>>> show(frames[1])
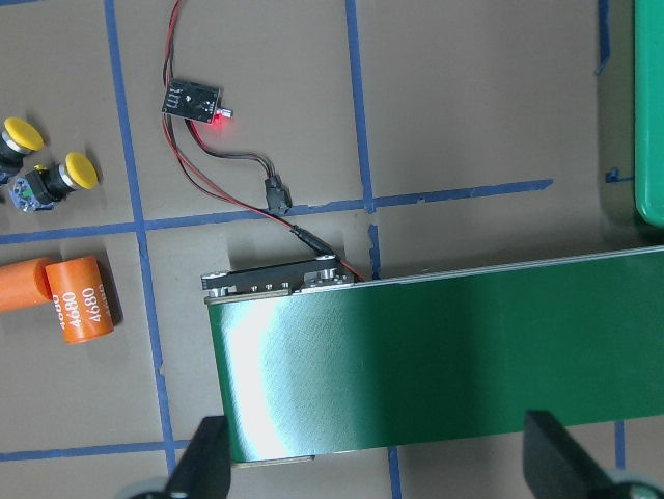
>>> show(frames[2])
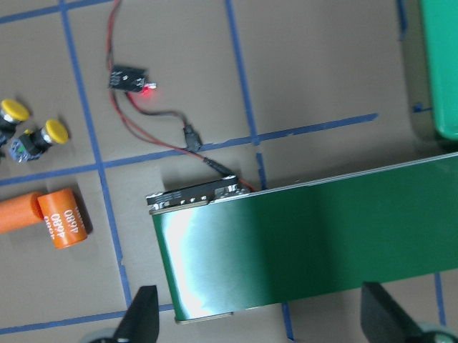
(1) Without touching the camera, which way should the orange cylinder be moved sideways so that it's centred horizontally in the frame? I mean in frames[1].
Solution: right
